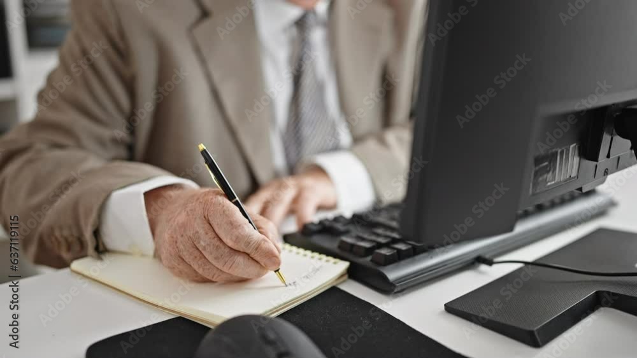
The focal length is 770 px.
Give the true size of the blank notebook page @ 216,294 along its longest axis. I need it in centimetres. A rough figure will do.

22 cm end to end.

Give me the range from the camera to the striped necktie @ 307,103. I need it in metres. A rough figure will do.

The camera is 1.13 m from the striped necktie @ 307,103.

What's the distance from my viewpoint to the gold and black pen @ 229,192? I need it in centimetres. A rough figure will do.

Roughly 63 cm from the viewpoint.

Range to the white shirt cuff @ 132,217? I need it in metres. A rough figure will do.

Roughly 0.71 m from the viewpoint.

